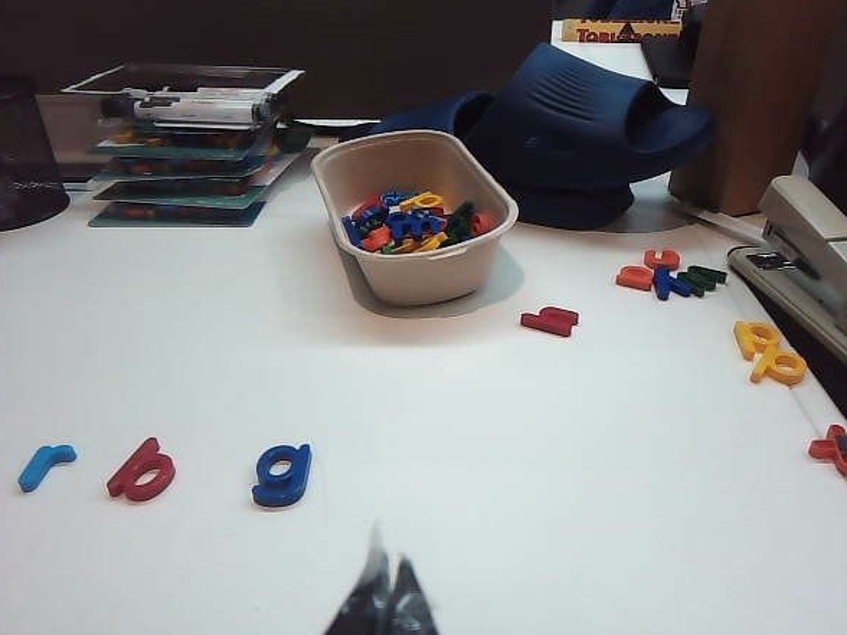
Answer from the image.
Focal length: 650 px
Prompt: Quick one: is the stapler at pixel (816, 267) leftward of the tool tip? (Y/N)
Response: N

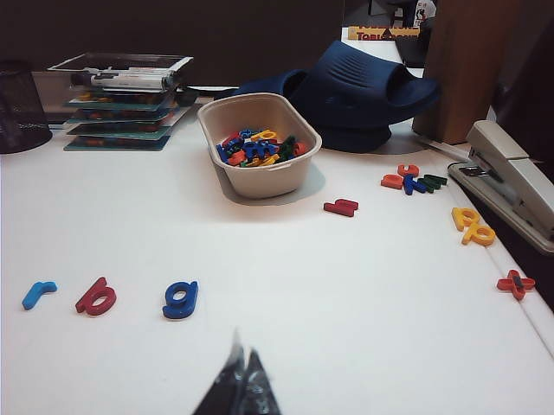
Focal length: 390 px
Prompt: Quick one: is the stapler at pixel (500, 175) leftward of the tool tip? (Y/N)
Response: N

